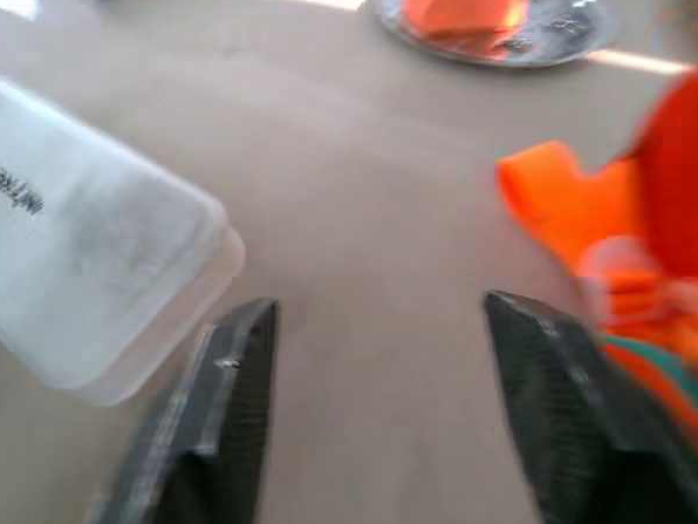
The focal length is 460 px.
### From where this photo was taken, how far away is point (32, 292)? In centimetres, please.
17.1cm

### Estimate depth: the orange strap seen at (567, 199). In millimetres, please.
207mm

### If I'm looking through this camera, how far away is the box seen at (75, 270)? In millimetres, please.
172mm

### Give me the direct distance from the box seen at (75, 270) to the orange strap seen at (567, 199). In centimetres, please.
20.6cm

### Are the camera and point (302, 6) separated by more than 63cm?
No

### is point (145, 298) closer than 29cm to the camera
Yes

